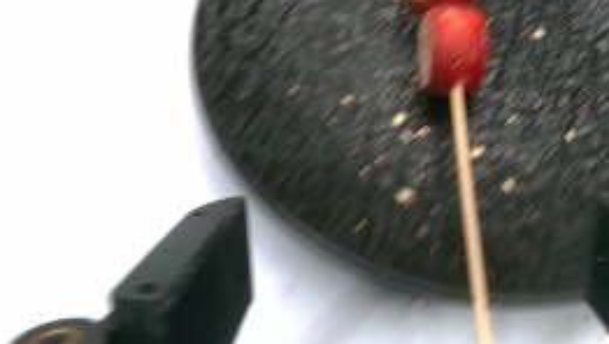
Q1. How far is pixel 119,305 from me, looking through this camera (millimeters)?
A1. Its depth is about 69 mm.

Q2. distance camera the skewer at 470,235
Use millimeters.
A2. Somewhere near 148 mm.

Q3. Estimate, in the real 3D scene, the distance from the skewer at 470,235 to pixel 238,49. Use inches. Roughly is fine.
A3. Approximately 4 in.

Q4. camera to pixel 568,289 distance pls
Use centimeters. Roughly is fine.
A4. Approximately 13 cm.

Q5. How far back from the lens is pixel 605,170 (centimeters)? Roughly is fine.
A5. Pixel 605,170 sits about 16 cm away.

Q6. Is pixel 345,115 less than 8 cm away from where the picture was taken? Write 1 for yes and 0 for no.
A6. 0

